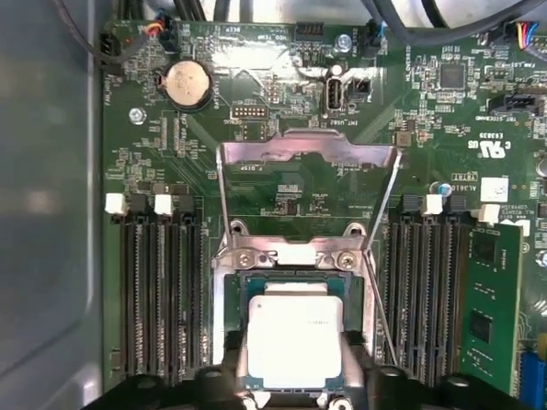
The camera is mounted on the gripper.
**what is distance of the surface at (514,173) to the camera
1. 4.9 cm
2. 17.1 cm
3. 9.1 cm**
2

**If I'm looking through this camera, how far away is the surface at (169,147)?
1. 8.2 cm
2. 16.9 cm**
2

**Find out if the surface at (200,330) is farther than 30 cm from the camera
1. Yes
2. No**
2

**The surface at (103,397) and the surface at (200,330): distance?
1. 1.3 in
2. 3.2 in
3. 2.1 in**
2

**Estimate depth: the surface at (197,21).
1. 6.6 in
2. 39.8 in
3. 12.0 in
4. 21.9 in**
1

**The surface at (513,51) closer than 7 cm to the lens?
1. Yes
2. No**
2

